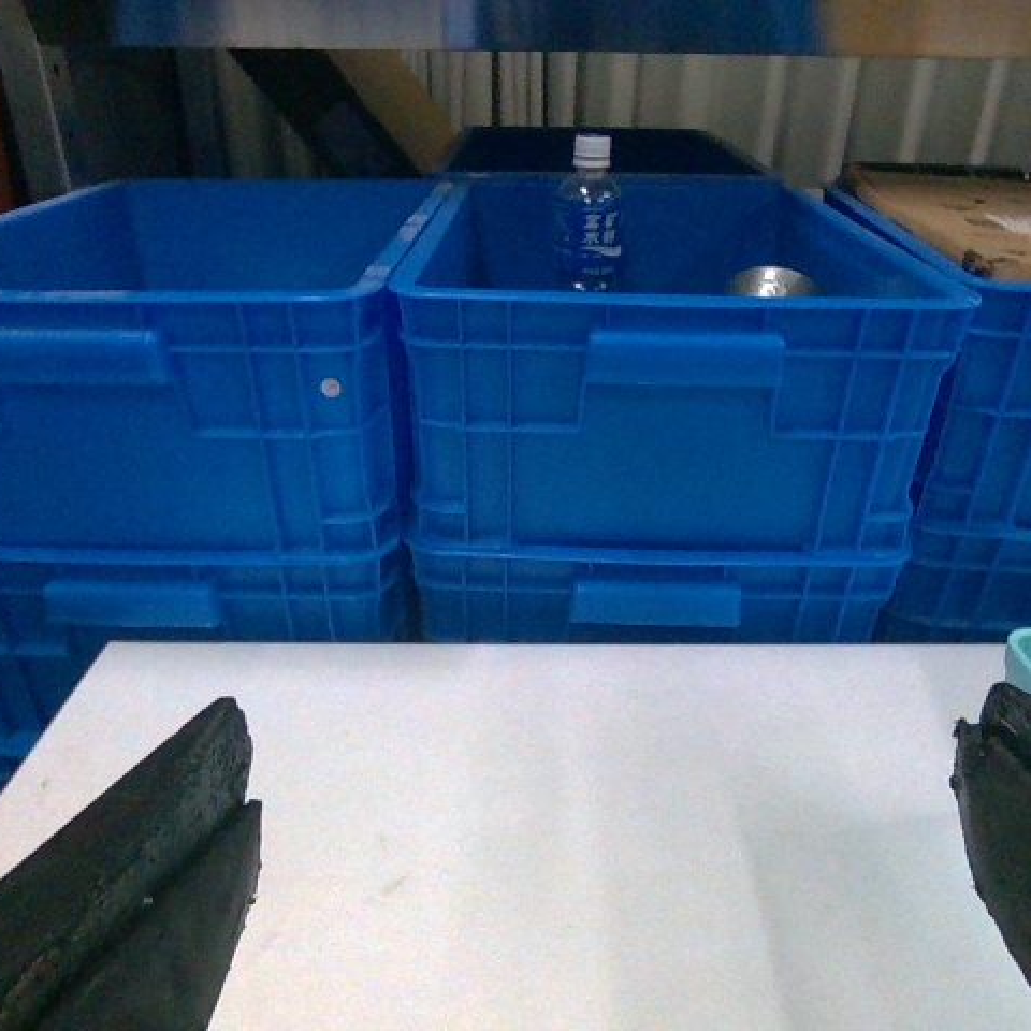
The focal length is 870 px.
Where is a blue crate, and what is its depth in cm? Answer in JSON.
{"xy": [669, 413], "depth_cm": 48.5}
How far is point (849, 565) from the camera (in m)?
0.527
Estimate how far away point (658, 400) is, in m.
0.481
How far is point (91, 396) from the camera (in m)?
0.464
